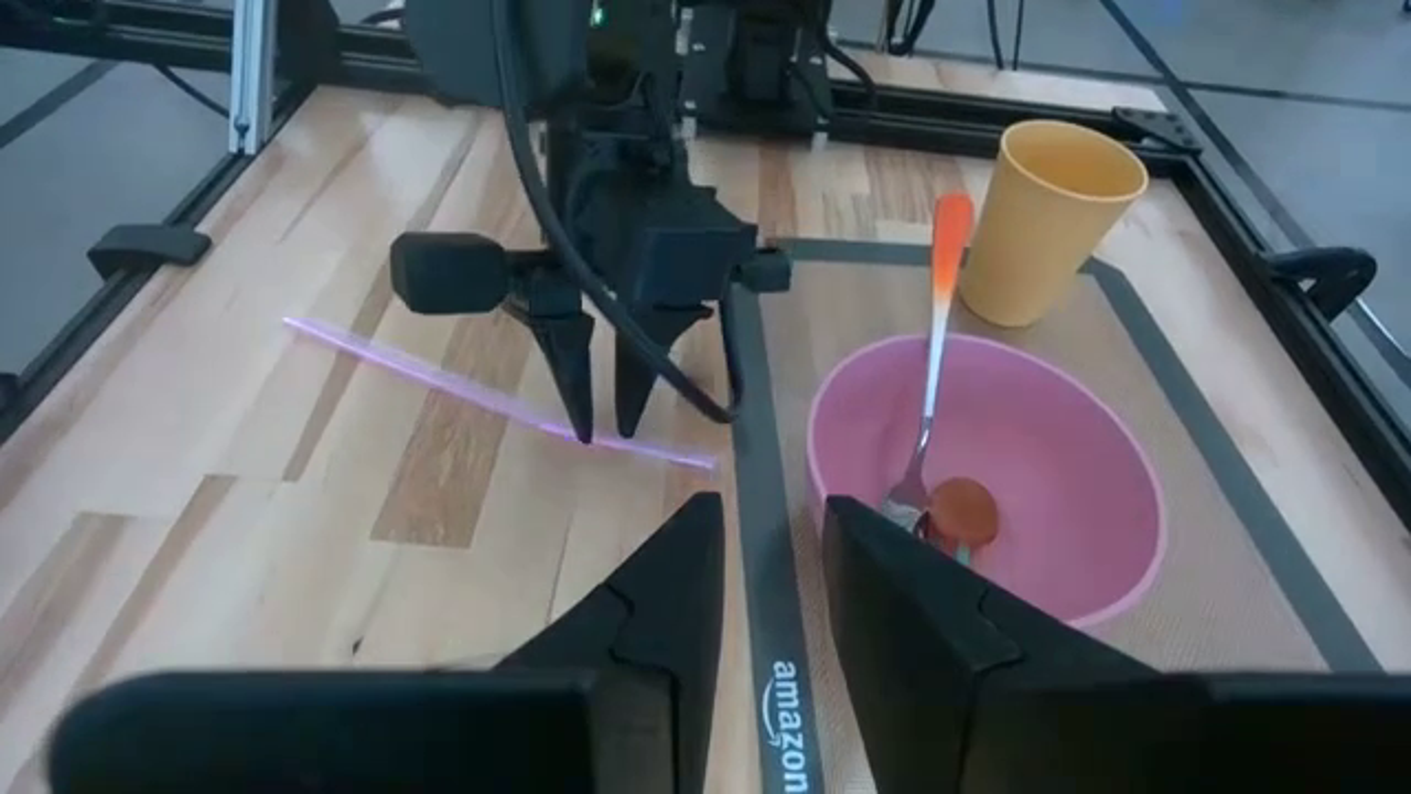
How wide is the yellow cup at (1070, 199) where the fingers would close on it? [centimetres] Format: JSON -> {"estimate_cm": 7.0}
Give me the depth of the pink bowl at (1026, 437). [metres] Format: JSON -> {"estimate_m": 0.350}
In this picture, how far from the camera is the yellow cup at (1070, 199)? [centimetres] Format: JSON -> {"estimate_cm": 37.8}
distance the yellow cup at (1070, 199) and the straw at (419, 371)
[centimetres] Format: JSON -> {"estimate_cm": 36.5}
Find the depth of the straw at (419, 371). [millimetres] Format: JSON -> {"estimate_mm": 395}
